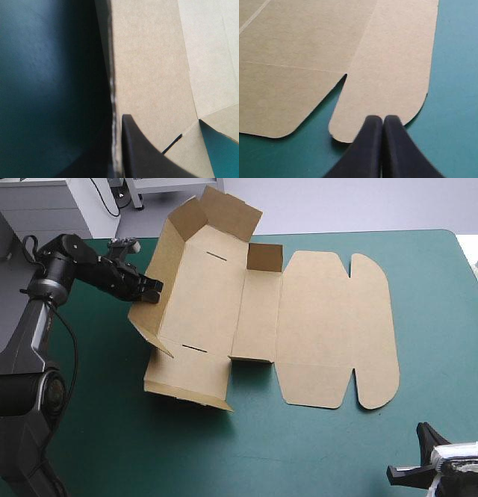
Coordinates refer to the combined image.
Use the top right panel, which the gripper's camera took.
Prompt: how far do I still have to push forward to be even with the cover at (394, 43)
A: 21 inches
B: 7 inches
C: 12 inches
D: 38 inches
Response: C

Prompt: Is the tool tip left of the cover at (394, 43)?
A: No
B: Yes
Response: B

